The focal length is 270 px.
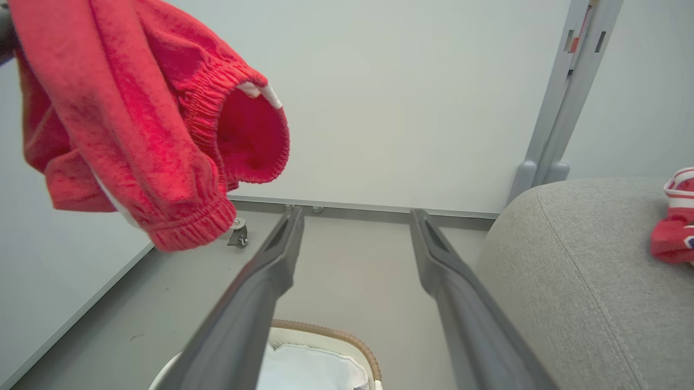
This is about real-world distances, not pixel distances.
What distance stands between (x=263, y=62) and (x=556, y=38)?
58.1cm

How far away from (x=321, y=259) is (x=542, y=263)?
517mm

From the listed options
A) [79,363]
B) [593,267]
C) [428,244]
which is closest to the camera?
[428,244]

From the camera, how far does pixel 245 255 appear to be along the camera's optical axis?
2.450ft

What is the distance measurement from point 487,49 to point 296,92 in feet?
1.319

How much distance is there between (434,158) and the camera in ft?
2.093

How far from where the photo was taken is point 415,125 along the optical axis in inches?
23.80

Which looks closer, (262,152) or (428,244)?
(428,244)

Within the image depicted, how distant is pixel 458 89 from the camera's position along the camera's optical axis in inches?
21.36

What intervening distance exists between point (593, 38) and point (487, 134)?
0.236 m

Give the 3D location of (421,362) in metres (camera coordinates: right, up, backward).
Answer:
(0.139, -0.308, -0.484)

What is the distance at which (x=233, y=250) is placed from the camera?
769mm

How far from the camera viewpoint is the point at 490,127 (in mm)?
570

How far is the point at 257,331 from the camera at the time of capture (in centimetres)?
6.8

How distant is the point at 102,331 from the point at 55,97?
74.3 cm

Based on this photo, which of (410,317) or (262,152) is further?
(410,317)

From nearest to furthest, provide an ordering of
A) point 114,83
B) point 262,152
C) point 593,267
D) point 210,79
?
point 114,83, point 210,79, point 262,152, point 593,267

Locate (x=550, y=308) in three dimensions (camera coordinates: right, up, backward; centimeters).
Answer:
(19.8, -11.0, -25.2)

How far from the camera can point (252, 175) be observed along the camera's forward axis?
18.2cm

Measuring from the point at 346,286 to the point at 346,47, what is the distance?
529mm

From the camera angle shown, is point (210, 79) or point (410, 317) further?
point (410, 317)

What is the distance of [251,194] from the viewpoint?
83.9cm

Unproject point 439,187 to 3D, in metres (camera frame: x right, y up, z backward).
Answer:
(0.238, 0.018, -0.677)
